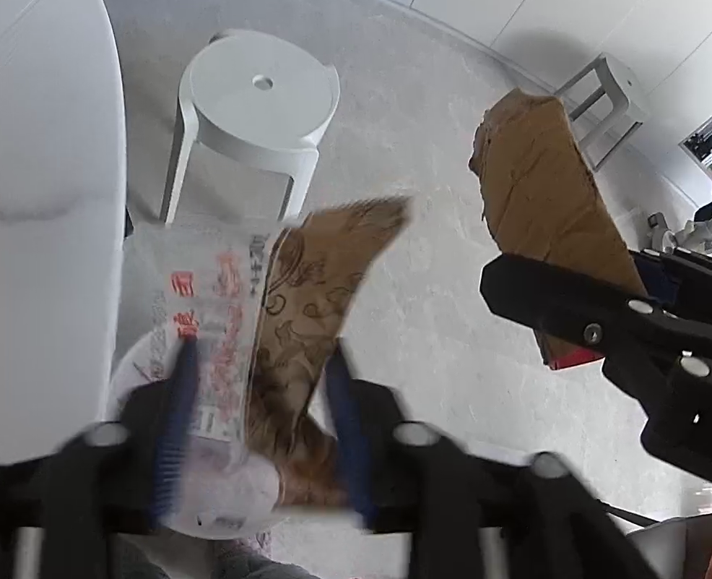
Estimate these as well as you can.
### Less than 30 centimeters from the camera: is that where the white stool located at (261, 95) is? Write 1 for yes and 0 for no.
0

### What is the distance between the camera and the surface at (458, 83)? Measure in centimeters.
157.8

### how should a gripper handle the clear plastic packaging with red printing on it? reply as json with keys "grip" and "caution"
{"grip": "pinch it gently but firmly between the fingers", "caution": "it's thin and floppy, so move slowly and keep it from snagging or tearing"}

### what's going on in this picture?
black gripper fingers are in front of some blurry clear and brown packaging, with another gripper holding a piece of brown cardboard on the right and pale stools on a grey floor behind.

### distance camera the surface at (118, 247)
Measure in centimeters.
23.3

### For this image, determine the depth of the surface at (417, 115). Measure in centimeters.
142.5

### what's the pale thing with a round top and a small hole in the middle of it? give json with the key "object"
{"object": "stool"}

